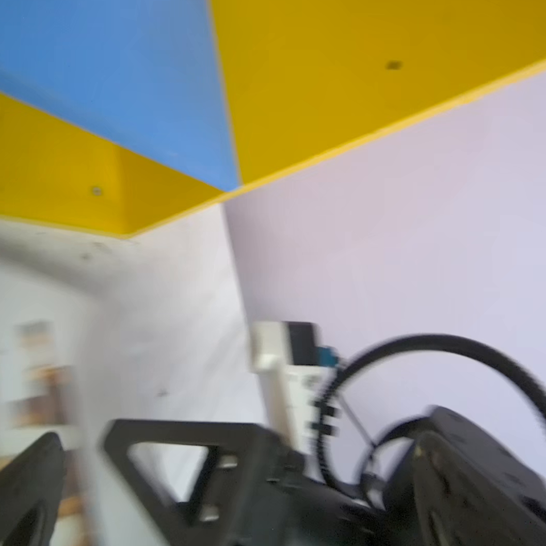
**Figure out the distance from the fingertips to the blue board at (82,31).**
20.6 cm

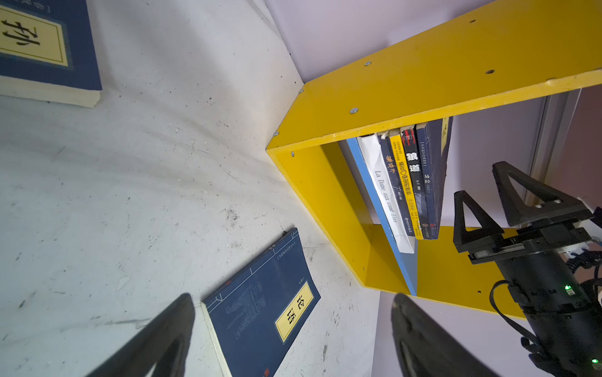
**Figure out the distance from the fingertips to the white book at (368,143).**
21.0 cm

